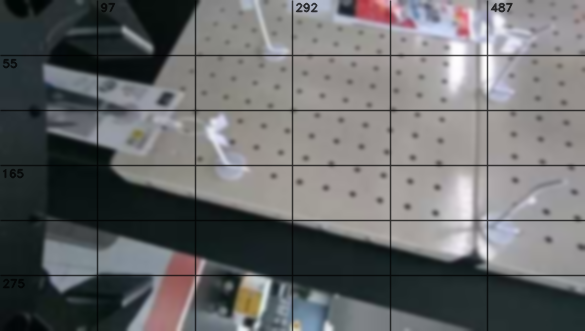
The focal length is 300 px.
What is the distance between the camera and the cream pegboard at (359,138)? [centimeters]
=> roughly 34.5 cm
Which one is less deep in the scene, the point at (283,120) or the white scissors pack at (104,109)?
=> the white scissors pack at (104,109)
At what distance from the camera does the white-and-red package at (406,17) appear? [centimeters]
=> roughly 29.1 cm
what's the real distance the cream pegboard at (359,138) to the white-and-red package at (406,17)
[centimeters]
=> roughly 13.1 cm
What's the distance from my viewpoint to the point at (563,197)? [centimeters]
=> roughly 31.3 cm
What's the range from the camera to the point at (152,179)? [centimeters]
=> roughly 33.4 cm
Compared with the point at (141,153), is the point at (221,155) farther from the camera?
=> yes
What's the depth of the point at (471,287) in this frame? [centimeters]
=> roughly 31.6 cm
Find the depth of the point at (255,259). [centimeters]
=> roughly 33.2 cm
